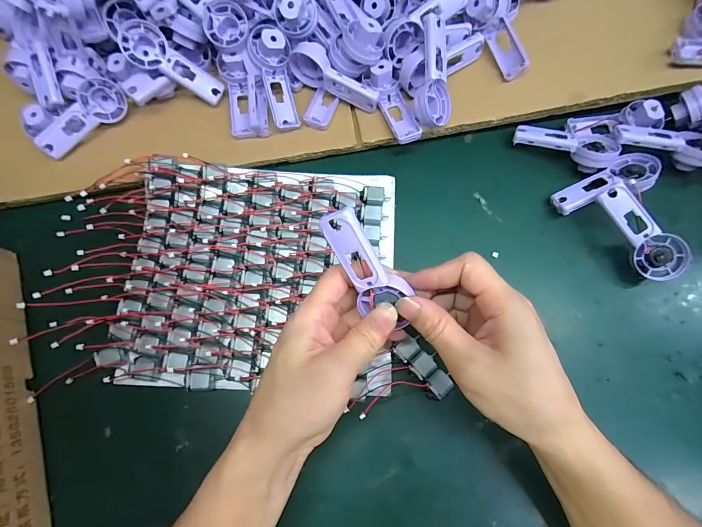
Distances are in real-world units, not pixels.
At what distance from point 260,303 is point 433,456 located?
19.7 cm

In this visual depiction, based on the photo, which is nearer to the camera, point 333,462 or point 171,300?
point 333,462

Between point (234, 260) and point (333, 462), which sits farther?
point (234, 260)

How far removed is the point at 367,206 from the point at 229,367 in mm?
189

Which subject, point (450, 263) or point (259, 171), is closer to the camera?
point (450, 263)

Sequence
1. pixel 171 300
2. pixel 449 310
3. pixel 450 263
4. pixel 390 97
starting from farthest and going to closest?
1. pixel 390 97
2. pixel 171 300
3. pixel 449 310
4. pixel 450 263

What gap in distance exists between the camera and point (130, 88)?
357 millimetres

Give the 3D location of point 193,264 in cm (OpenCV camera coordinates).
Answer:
(-14.4, 0.2, 33.8)

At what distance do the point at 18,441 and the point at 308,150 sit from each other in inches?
13.59

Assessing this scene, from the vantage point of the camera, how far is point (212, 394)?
1.095 ft

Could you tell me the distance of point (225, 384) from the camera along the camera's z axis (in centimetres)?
32.5

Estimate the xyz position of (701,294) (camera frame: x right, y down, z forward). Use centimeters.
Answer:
(32.0, 2.9, 32.2)

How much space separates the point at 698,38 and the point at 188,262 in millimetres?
543

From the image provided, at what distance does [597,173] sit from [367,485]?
1.155 feet

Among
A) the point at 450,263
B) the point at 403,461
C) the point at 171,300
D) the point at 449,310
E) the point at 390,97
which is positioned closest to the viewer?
the point at 450,263

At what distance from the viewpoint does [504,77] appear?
36.7 cm

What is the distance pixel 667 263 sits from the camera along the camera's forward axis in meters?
0.307

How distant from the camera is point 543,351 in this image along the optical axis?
207 millimetres

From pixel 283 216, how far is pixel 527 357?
0.782 feet

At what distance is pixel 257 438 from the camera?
0.213 meters

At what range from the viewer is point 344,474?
0.294m

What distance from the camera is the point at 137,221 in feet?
1.159

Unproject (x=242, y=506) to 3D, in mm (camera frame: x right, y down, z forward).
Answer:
(-64, 144, 213)
